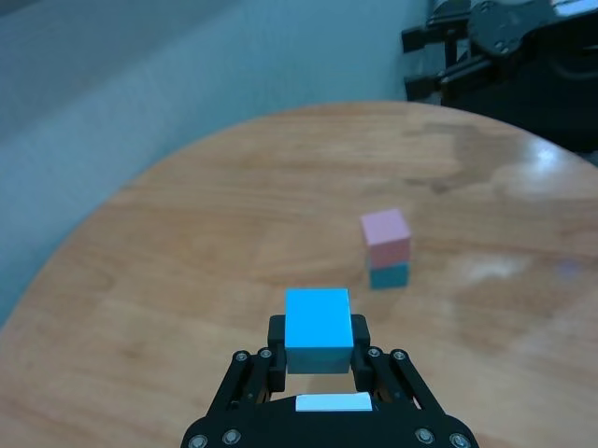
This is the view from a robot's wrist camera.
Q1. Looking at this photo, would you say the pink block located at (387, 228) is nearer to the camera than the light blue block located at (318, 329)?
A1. no

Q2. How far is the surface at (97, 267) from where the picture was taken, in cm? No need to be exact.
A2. 39 centimeters

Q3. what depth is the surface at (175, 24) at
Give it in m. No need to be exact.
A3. 0.48 meters

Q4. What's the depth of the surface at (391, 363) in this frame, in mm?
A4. 147 millimeters

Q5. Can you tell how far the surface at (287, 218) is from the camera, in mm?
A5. 380 millimeters

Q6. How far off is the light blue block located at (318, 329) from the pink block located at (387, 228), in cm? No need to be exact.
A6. 13 centimeters

